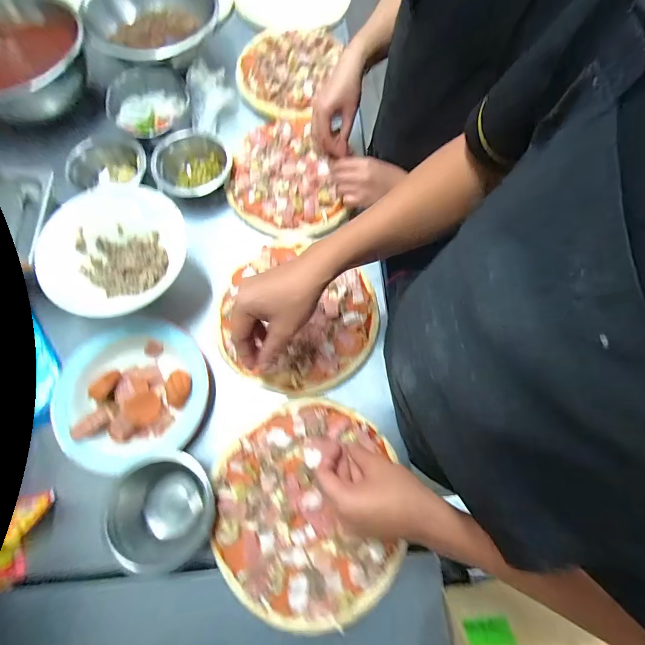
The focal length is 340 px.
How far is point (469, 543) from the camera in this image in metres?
0.301

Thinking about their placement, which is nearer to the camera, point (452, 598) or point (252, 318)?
point (252, 318)

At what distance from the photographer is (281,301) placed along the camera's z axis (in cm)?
35.7

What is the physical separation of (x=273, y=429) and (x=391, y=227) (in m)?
0.297

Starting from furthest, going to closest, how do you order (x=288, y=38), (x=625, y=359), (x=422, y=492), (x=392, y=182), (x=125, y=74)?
1. (x=288, y=38)
2. (x=125, y=74)
3. (x=392, y=182)
4. (x=422, y=492)
5. (x=625, y=359)

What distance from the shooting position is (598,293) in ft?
0.533

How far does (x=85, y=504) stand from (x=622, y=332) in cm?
61.0

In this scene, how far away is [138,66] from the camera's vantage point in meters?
0.605

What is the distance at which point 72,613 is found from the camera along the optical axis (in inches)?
17.50

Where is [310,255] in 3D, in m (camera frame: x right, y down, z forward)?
(-0.013, -0.071, 0.361)

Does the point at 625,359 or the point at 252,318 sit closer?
the point at 625,359

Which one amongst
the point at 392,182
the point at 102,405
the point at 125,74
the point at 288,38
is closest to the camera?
the point at 102,405

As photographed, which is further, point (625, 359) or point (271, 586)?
point (271, 586)

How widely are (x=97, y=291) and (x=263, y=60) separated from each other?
1.815 ft

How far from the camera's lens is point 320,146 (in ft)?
1.870

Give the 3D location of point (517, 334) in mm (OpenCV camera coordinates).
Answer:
(111, 7, 194)

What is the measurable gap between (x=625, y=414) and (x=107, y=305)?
537 mm

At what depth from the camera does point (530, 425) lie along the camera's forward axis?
0.191 m

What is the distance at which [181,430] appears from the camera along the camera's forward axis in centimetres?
46.8

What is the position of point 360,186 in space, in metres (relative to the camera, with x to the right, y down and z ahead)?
(0.060, -0.214, 0.535)

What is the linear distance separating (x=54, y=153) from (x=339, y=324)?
0.637m

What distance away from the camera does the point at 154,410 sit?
0.468 metres

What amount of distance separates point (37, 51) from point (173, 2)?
276 millimetres
